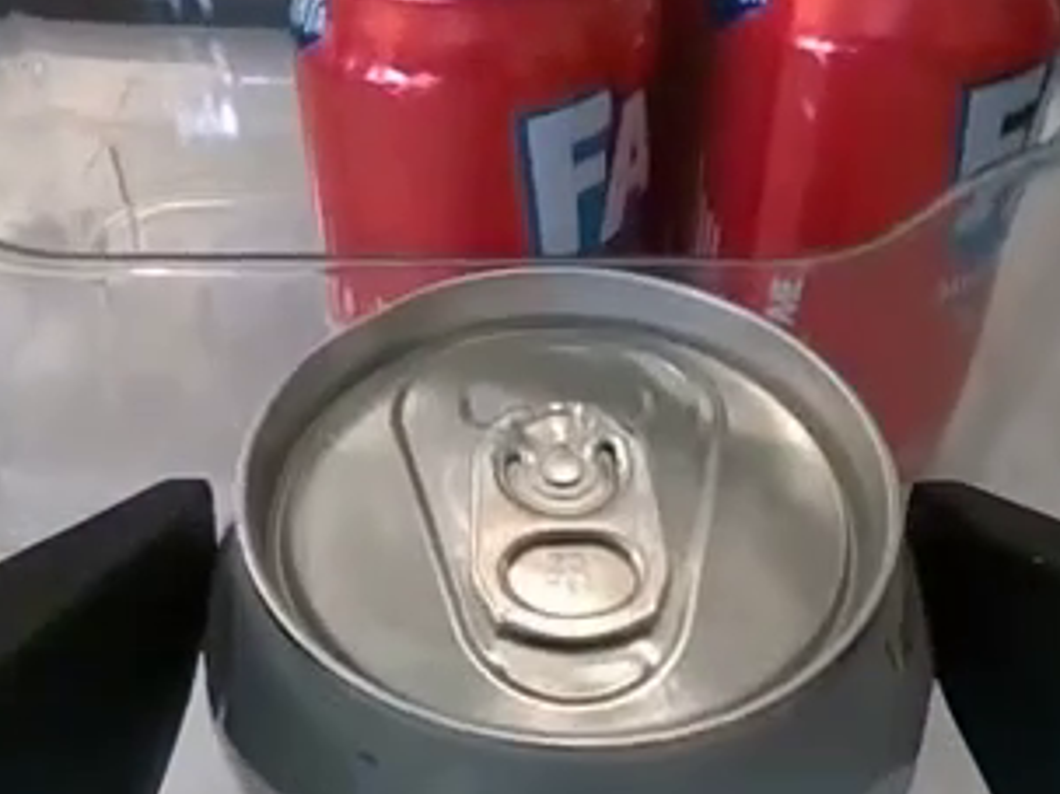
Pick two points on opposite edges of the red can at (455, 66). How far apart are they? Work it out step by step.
Physical span: about 6.0 cm
Edge pixels: (298, 75), (651, 56)
Span in the image = sqrt((651 - 298)^2 + (75 - 56)^2) = 354 px
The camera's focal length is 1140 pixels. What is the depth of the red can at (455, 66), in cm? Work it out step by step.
Distance = focal length * physical span / span in the image = 1140 * 6.0 / 354 = 19.3 cm
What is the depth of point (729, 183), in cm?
20.6
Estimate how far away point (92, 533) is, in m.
0.091
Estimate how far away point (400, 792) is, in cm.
8.2
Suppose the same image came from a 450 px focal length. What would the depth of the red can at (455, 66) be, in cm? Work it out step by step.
Distance = focal length * physical span / span in the image = 450 * 6.0 / 354 = 7.6 cm
